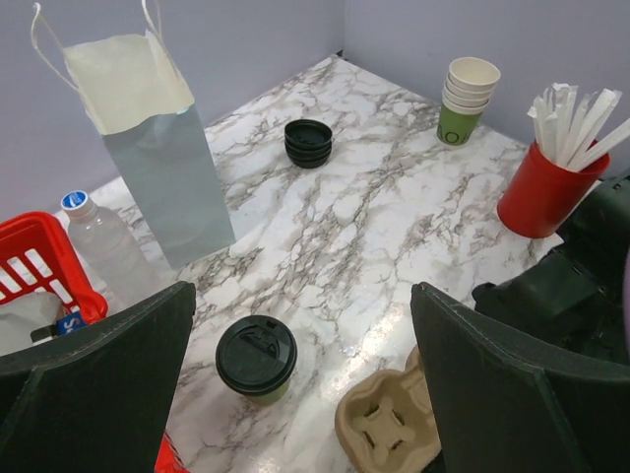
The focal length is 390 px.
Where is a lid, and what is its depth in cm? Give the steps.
Location: (257, 350)
Edges: (227, 384), (285, 326)
Apparent size = √((285 - 227)² + (384 - 326)²) = 82 px
Real size ≈ 8.5 cm
Distance from the camera = focal length · real size / apparent size = 390 · 8.5 / 82 = 40.4 cm
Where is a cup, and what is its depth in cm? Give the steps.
Location: (458, 122)
Edges: (439, 117), (474, 127)
Apparent size = √((474 - 439)² + (127 - 117)²) = 36 px
Real size ≈ 7.0 cm
Distance from the camera = focal length · real size / apparent size = 390 · 7.0 / 36 = 75.8 cm
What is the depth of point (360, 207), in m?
0.702
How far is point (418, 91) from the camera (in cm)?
96.6
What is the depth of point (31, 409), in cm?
6.5
